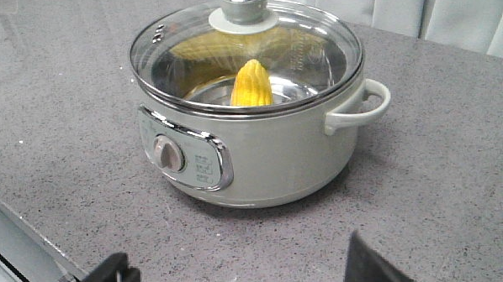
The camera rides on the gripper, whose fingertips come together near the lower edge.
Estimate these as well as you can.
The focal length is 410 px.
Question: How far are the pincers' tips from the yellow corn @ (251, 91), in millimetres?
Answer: 363 millimetres

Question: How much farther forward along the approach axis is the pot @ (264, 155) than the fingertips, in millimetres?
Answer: 258 millimetres

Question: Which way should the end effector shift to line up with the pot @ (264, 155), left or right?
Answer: right

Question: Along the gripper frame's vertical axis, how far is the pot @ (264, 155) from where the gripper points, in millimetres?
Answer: down: 52 millimetres

